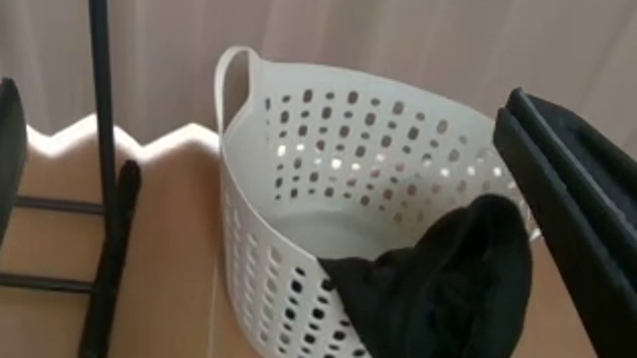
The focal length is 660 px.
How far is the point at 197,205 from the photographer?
3.891 feet

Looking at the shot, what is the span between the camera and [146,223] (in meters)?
1.133

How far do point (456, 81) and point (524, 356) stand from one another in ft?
1.520

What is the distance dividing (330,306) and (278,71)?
357 millimetres

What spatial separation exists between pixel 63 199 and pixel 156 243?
0.643 feet

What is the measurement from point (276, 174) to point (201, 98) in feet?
0.793

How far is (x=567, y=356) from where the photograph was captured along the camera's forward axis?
1.128 meters

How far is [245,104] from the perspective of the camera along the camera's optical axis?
0.914m

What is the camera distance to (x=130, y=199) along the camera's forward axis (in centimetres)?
112.7

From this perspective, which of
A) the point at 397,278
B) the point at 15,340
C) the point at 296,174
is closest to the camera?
the point at 397,278

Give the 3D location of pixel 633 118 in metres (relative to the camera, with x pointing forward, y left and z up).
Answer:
(1.266, -0.560, 0.112)

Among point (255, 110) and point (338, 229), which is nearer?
point (255, 110)

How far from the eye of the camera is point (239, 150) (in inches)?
36.62

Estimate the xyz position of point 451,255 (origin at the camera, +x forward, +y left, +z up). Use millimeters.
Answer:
(743, -141, -82)

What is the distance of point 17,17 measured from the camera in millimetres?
990

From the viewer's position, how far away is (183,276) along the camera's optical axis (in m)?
1.068

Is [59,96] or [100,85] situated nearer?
[100,85]

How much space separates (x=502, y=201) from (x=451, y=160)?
10.10 inches

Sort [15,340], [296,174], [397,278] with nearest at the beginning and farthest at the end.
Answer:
[397,278] → [15,340] → [296,174]

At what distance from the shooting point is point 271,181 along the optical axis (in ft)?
3.540

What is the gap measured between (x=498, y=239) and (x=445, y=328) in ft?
0.383

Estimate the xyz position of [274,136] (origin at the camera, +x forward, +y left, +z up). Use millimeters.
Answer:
(1026, 71, 66)
